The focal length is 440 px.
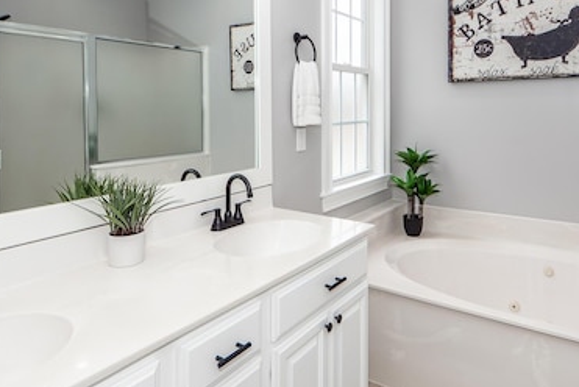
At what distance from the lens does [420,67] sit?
9.29 ft

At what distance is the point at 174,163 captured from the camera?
166cm

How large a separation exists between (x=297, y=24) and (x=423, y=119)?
1.18 metres

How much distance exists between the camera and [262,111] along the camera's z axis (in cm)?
199

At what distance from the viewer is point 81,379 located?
787mm

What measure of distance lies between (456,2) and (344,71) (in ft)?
2.70

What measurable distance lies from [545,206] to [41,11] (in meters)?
2.56

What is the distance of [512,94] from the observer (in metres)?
2.50

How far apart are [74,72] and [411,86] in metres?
2.13

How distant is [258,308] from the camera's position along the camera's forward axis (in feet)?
3.91

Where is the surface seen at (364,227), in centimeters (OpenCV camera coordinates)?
(30, 13, 170)

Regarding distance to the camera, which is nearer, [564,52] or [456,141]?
[564,52]

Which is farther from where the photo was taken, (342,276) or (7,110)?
(342,276)

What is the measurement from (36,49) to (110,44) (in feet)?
0.76

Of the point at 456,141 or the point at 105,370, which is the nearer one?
the point at 105,370

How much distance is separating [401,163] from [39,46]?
227 cm

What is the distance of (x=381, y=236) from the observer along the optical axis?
2.80 meters

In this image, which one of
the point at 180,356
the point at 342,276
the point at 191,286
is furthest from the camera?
the point at 342,276

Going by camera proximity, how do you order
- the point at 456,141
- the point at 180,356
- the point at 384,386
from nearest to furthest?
1. the point at 180,356
2. the point at 384,386
3. the point at 456,141

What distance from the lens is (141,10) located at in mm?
1529

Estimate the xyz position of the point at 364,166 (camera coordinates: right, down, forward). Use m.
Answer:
(0.52, -0.19, 2.97)

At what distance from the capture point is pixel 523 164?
8.25 feet

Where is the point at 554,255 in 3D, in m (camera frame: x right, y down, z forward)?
(1.50, 0.35, 2.37)
